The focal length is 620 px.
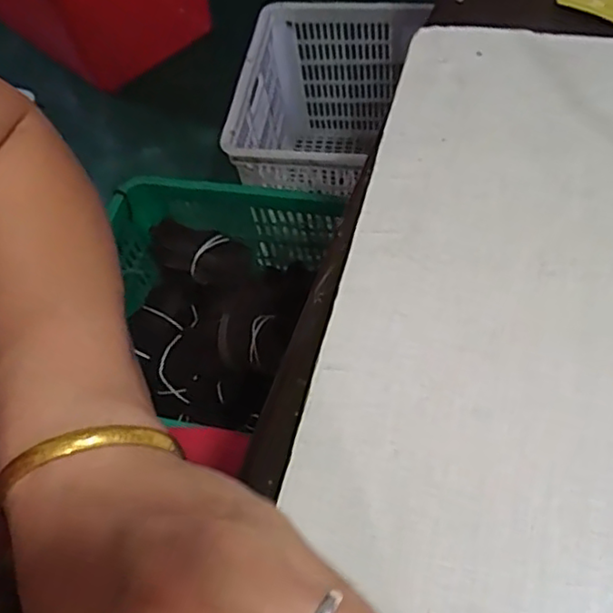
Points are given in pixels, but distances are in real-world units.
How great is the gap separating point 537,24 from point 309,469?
0.32 m

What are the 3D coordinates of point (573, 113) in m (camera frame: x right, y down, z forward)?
(0.152, -0.109, 0.348)

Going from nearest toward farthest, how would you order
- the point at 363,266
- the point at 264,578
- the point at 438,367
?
the point at 264,578 → the point at 438,367 → the point at 363,266

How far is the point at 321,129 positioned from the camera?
151.4 centimetres

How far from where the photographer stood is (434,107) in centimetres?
36.6

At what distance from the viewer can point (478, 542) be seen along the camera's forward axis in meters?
0.22

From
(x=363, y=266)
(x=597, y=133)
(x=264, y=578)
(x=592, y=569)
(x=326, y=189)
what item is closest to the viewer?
(x=264, y=578)

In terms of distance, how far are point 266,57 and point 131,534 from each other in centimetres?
125.9

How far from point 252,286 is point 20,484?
0.85 meters

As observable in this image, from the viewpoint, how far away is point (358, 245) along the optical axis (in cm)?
30.9

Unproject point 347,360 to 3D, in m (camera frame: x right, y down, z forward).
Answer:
(0.019, 0.024, 0.272)

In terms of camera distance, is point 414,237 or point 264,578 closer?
point 264,578

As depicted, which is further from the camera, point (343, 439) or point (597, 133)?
point (597, 133)

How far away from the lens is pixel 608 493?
22.5 cm

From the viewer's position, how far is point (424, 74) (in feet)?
1.26

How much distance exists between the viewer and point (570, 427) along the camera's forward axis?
243 millimetres

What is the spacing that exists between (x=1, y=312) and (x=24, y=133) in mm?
97

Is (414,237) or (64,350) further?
(414,237)

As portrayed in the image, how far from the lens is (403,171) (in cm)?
33.7

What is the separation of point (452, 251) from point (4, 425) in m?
0.21

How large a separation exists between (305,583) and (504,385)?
125 millimetres

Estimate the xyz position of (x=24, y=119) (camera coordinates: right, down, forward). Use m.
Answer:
(-0.129, -0.086, 0.312)

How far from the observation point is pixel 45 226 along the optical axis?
291 millimetres
